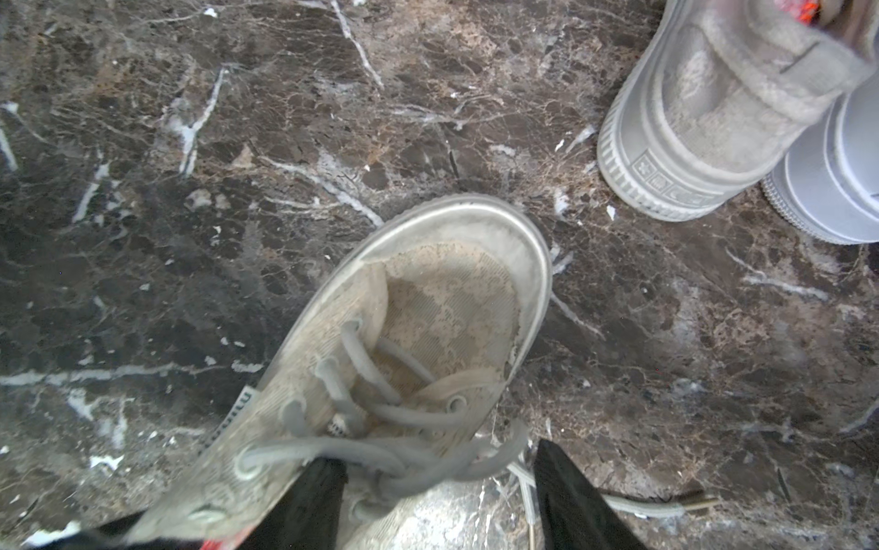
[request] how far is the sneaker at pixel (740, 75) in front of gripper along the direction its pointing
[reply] It's 7.9 centimetres.
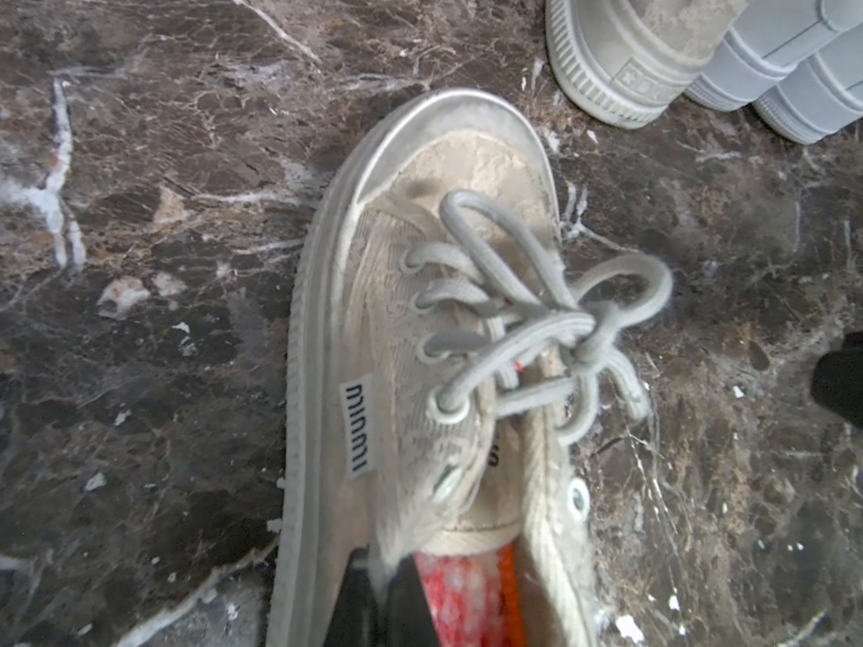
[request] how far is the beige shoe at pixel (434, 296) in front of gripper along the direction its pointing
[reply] It's 3.6 centimetres.
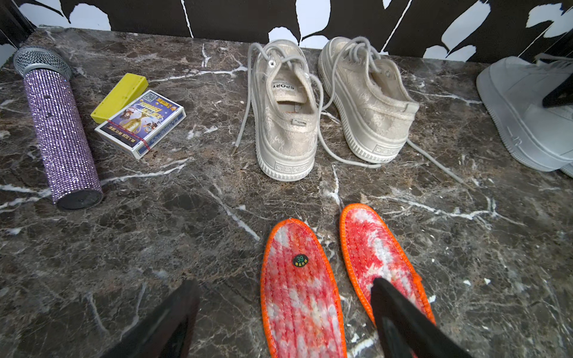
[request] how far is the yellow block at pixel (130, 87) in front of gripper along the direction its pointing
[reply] It's 25.3 centimetres.
